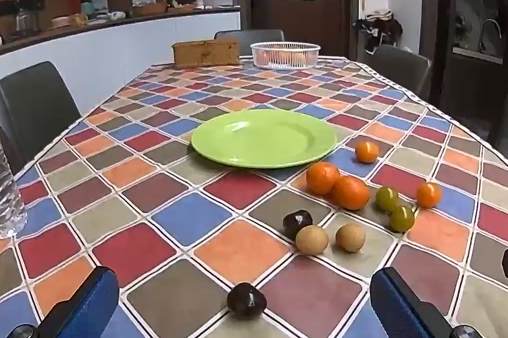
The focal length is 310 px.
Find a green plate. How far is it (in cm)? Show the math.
Pixel: (252, 137)
Opposite edges: (191, 138), (336, 138)
Span in pixels = 336 - 191 = 145 px
True span ≈ 21.8 cm
Depth = focal length * true span / span in pixels = 310 * 21.8 / 145 = 46.6 cm
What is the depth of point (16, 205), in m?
0.296
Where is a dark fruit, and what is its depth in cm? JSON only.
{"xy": [246, 300], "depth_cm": 20.7}
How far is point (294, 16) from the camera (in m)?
2.318
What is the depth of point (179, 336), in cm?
20.1
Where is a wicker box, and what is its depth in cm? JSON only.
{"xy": [207, 51], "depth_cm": 108.5}
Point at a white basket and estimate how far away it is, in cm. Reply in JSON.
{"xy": [268, 54], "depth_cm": 102.6}
